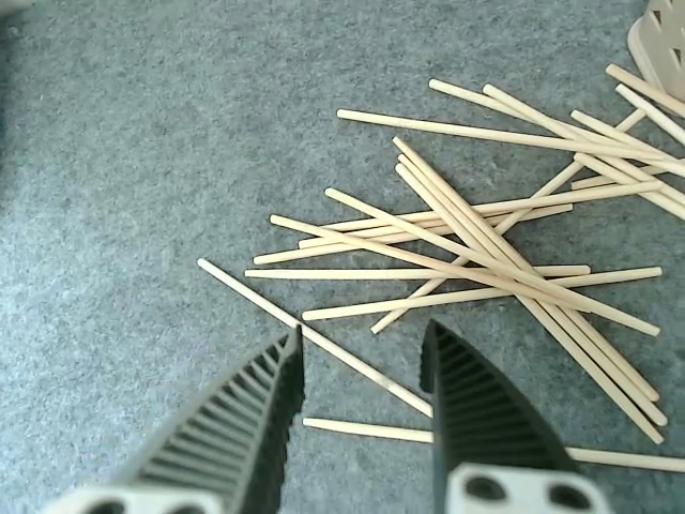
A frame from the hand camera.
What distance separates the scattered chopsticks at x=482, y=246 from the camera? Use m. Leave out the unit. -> 0.268
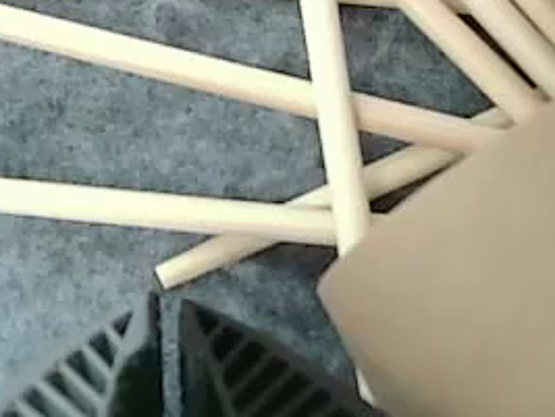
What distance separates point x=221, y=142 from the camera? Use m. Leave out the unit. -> 0.161
